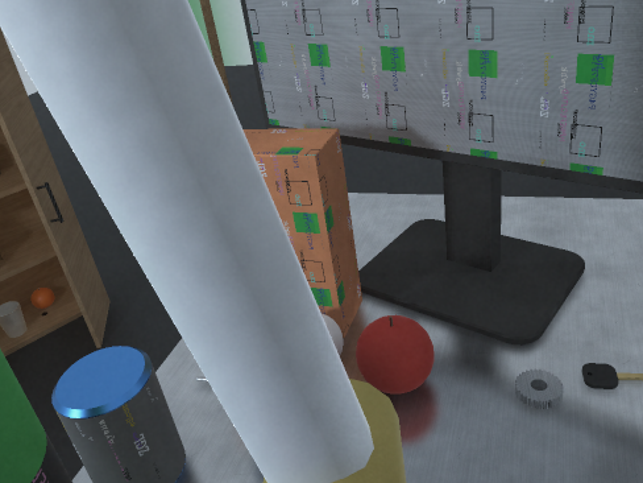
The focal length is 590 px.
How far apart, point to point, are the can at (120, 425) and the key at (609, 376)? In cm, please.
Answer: 40.4 cm
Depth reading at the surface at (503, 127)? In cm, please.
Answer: 54.6 cm
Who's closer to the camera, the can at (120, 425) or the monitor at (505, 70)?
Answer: the can
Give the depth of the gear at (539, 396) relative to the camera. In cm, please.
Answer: 49.7 cm
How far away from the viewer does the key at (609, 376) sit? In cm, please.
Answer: 51.0 cm
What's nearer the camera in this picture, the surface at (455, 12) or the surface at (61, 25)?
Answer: the surface at (61, 25)
